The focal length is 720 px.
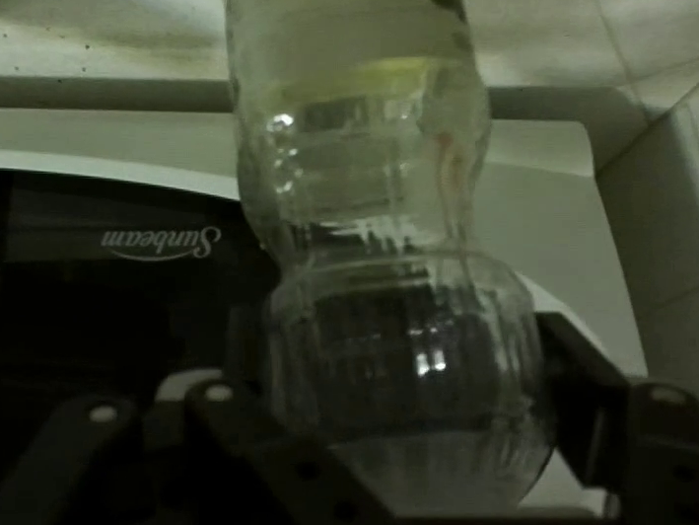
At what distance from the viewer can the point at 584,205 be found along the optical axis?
324 mm

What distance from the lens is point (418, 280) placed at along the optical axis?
0.144m

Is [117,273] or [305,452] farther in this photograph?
[117,273]

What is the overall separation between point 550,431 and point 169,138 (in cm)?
20.1

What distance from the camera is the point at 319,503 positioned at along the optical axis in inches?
3.49

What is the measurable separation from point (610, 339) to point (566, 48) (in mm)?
124

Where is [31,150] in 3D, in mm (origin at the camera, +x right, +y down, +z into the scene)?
(-125, -44, 273)

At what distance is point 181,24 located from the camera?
0.916ft

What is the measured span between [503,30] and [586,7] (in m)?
0.031

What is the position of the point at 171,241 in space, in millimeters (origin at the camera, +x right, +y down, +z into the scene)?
(-70, -8, 278)

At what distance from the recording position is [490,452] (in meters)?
0.136

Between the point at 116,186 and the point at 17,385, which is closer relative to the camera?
the point at 17,385

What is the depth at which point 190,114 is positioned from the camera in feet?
0.978

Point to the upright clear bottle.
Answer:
(362, 189)

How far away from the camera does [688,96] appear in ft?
1.204

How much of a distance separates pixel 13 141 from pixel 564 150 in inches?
9.26

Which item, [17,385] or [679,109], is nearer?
[17,385]

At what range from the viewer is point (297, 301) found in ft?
0.473
